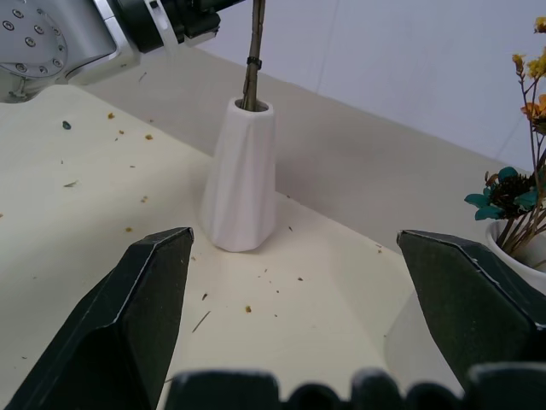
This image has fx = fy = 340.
> How long is the tall vase at (237,207), measured along its longest visible side?
About 14.9 centimetres.
> Tell me if the tall vase at (237,207) would slide into a 10 centimetres opening without touching the sides. Yes or no?
yes
> In this picture, how far from the camera is the tall vase at (237,207)?
Depth: 32.0 centimetres.
